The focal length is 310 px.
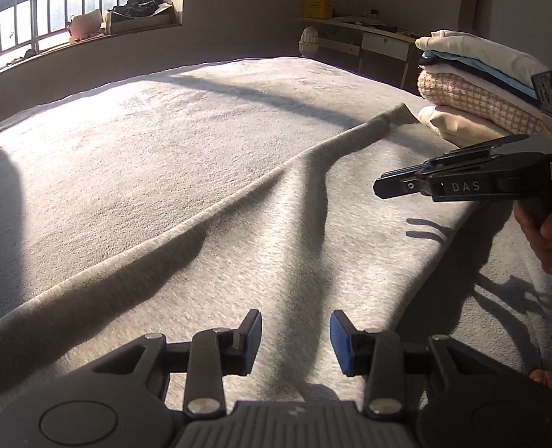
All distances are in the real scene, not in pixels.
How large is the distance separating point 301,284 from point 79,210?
248mm

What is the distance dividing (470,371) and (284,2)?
196.4cm

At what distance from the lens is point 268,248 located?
24.0 centimetres

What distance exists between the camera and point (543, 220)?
174mm

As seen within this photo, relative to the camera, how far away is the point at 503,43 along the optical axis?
108.7 cm

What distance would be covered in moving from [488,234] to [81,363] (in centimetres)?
41.3

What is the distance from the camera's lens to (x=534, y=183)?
150mm

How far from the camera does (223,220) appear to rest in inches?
10.12

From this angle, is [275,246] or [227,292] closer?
[227,292]

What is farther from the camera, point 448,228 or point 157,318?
point 448,228

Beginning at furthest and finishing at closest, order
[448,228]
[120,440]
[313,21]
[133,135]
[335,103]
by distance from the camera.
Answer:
[313,21]
[335,103]
[133,135]
[448,228]
[120,440]

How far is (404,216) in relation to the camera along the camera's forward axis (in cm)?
29.4

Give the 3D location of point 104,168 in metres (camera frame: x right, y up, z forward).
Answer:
(-0.225, 0.074, 0.353)

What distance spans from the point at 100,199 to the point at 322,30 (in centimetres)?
174.4

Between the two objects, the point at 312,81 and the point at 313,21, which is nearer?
the point at 312,81

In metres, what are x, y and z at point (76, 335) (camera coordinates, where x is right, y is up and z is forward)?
(-0.138, -0.073, 0.168)

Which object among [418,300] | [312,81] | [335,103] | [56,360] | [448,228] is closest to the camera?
[56,360]

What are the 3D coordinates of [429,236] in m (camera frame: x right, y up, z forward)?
(0.141, -0.010, 0.260)

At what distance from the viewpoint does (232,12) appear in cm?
140.2

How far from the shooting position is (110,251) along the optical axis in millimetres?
243

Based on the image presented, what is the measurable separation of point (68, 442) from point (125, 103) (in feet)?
2.23

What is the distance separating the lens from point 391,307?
0.20 m

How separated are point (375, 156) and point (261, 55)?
5.050 feet
